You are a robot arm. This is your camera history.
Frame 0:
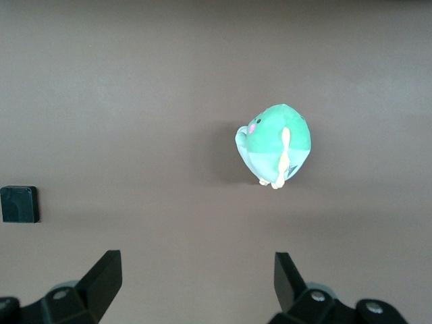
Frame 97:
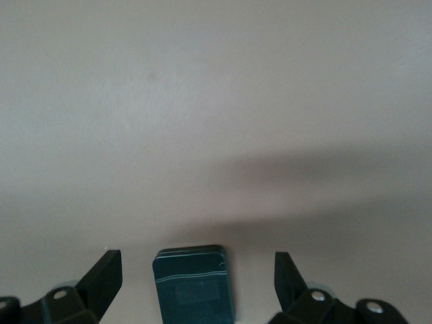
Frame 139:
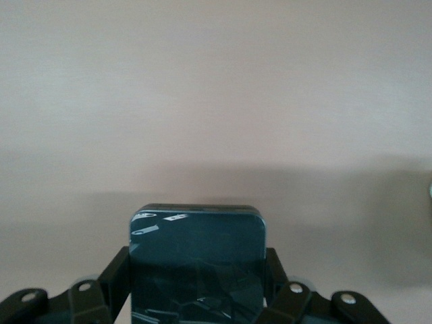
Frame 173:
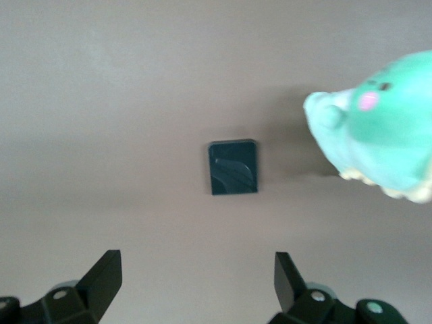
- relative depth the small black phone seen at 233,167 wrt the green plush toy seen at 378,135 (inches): 6.9
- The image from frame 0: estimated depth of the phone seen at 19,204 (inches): 23.0
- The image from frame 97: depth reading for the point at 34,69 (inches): 9.9
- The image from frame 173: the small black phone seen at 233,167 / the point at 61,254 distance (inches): 13.7
